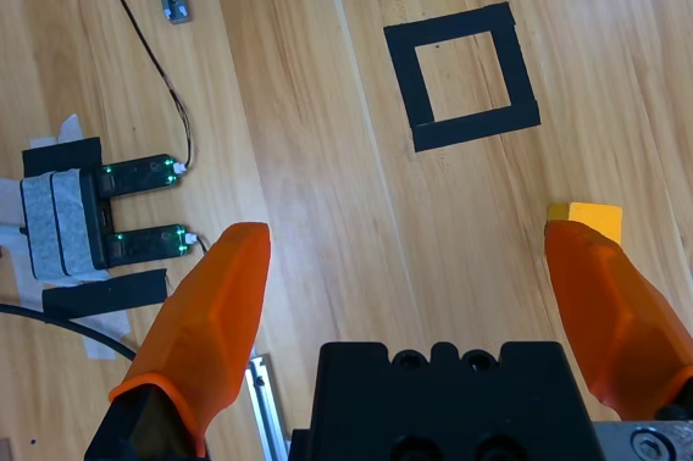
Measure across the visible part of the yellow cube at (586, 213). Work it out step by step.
Real span ≈ 4.7 cm
Edge pixels: (556, 203), (621, 226)
Span in the image = sqrt((621 - 556)^2 + (226 - 203)^2) = 69 px
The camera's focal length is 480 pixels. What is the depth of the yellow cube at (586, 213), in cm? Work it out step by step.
Depth = focal length * real span / span in the image = 480 * 4.7 / 69 = 32.7 cm
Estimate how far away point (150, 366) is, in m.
0.08
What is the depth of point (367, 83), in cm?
36.9
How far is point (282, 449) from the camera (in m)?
0.34
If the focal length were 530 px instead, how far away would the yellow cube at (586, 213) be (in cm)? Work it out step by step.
Depth = focal length * real span / span in the image = 530 * 4.7 / 69 = 36.1 cm
